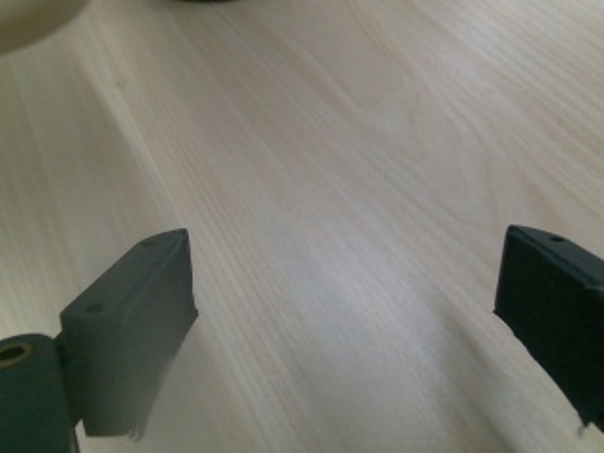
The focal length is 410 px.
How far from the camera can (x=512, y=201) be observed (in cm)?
14.4

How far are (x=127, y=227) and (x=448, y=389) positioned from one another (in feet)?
0.398

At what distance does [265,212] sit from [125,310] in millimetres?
89

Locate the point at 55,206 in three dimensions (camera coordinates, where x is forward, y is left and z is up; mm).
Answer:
(159, 95, 8)

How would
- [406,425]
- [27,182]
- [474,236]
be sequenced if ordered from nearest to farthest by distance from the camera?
[406,425]
[474,236]
[27,182]

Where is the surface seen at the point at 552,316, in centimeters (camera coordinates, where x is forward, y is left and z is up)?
(7.6, -4.7, -1.7)

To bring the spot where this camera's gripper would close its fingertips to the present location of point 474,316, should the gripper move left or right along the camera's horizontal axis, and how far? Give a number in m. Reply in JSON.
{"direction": "right", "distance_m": 0.043}

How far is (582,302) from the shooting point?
2.70 inches

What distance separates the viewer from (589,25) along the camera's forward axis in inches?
7.17

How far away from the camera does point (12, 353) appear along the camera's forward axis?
0.062 m

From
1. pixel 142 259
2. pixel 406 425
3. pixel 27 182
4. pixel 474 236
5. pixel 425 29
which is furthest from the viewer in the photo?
pixel 425 29

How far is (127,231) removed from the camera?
151 millimetres

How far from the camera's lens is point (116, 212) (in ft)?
0.511

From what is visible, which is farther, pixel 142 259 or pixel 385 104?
pixel 385 104

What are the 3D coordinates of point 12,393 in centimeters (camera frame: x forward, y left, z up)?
(5.3, 3.7, -2.1)

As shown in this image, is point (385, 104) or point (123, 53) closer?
point (385, 104)

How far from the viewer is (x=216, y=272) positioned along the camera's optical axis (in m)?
0.141

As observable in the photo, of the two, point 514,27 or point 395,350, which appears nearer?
point 395,350

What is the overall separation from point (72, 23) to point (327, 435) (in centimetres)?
23.1

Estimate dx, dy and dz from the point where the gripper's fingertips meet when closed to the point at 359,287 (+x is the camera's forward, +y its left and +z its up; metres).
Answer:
(0.021, -0.008, -0.014)

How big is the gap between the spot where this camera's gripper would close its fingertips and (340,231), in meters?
0.032

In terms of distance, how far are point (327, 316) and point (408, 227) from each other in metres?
0.042

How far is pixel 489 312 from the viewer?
126 millimetres

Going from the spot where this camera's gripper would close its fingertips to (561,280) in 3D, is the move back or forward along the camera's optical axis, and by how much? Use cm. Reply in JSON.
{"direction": "back", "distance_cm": 3.9}

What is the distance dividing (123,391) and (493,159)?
14.3cm

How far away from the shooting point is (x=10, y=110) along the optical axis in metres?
0.187

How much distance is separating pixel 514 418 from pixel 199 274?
0.345 feet
